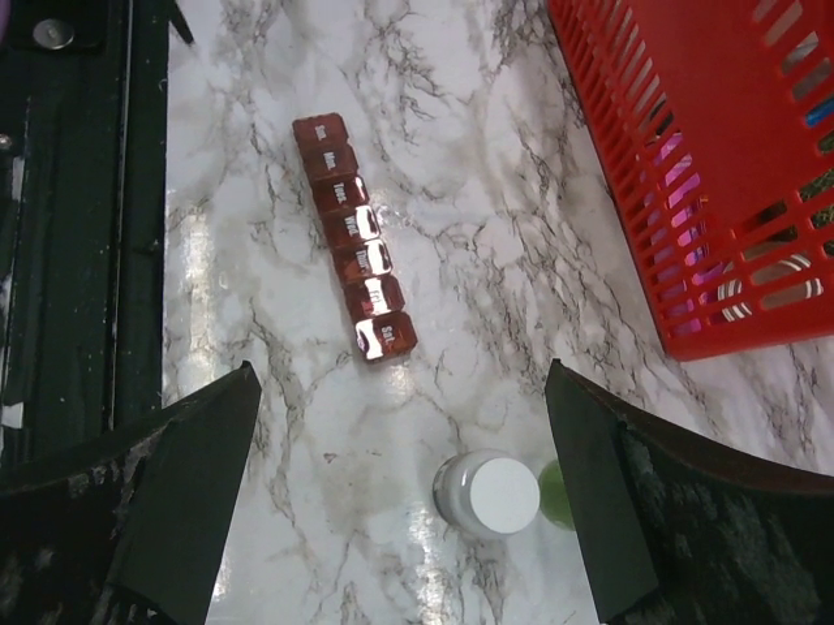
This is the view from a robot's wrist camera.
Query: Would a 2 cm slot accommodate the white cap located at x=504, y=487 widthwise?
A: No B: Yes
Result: A: No
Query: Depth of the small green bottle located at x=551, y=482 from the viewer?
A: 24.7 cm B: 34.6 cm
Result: B: 34.6 cm
